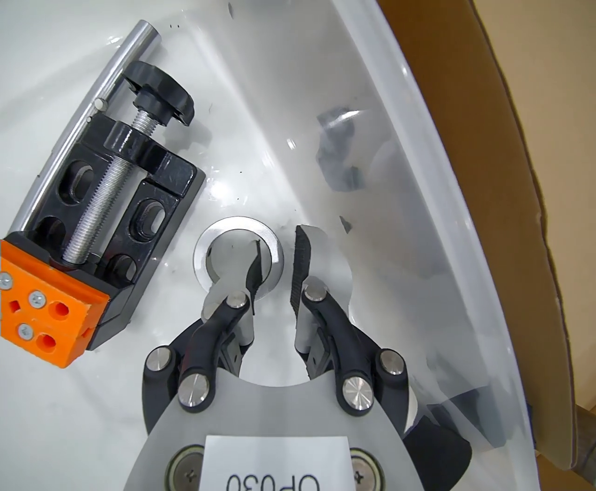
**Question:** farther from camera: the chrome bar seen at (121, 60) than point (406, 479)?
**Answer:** yes

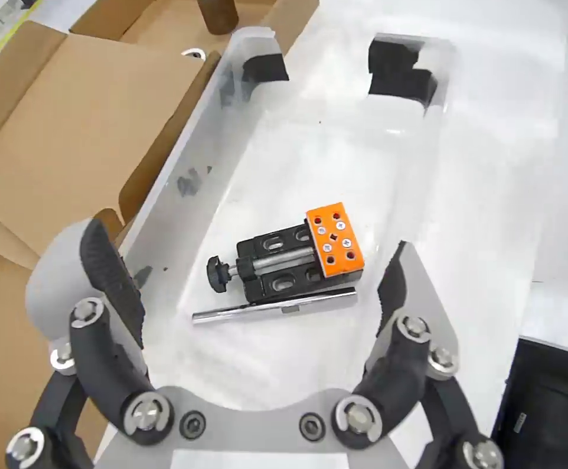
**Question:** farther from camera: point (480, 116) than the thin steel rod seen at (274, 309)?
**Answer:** yes

